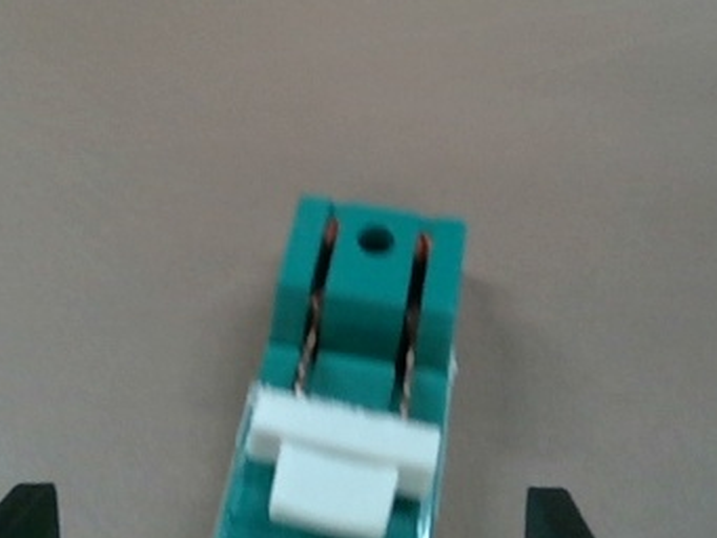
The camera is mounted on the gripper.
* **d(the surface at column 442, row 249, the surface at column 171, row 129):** 12.6 cm
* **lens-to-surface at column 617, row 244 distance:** 25.4 cm
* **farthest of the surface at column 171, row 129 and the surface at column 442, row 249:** the surface at column 171, row 129
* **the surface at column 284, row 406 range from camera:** 16.5 cm
